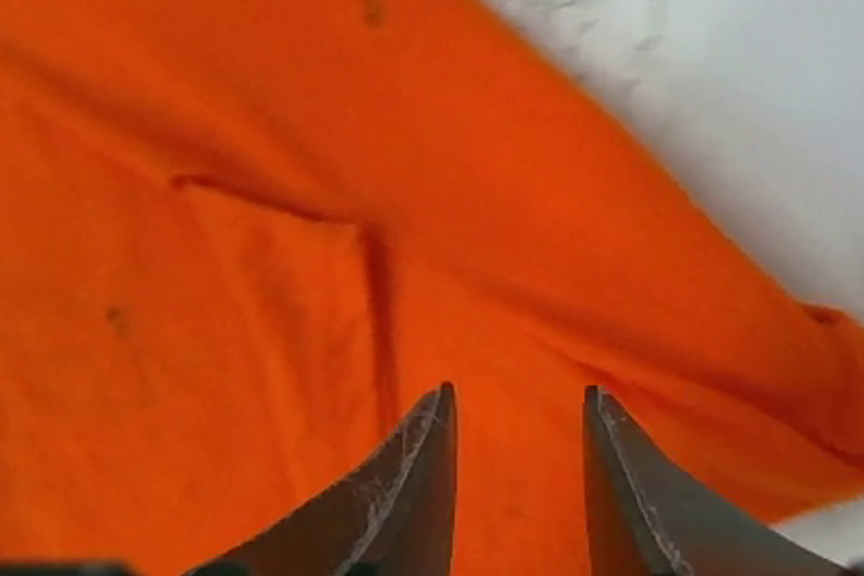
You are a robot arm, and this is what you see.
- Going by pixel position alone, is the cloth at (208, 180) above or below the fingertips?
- above
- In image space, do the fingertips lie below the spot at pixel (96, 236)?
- yes
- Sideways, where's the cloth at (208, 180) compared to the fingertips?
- 10.4 centimetres left
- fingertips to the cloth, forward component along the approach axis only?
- approx. 13.4 centimetres
